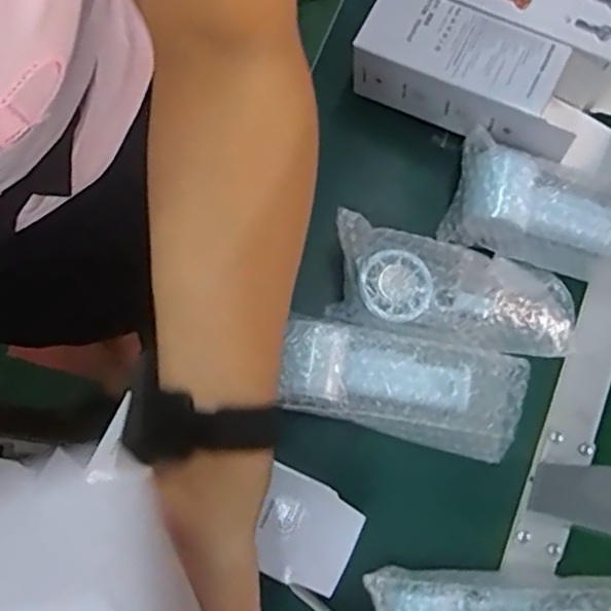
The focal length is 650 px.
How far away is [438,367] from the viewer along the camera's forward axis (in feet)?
1.610

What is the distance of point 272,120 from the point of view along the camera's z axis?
1.016 ft

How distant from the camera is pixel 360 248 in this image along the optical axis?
0.499 m

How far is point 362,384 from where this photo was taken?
48.8cm

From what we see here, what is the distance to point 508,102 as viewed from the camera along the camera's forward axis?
51.3 cm

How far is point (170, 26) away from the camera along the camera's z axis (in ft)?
0.956

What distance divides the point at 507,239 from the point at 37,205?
356mm

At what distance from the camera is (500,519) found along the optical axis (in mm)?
523

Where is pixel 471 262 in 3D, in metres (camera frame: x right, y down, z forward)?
(0.135, -0.035, 0.529)

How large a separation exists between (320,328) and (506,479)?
0.204m

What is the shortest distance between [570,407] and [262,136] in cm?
37.3

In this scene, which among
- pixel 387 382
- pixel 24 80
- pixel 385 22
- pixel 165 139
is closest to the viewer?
pixel 24 80

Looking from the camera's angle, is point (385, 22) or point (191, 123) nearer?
point (191, 123)

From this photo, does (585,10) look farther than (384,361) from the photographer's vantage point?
Yes

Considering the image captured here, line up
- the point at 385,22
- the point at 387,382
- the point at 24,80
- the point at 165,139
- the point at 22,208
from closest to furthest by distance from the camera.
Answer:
the point at 24,80 < the point at 165,139 < the point at 22,208 < the point at 387,382 < the point at 385,22

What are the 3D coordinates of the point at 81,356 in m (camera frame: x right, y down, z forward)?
(-0.415, 0.094, 1.203)

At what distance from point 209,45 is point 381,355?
0.889 ft

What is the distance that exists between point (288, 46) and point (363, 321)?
9.46 inches

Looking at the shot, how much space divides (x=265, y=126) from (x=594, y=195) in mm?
336

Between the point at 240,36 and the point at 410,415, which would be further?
the point at 410,415

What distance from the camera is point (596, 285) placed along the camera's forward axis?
544mm

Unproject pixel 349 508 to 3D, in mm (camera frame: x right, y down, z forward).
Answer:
(31, 142, 454)

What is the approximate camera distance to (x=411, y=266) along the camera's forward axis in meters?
0.500
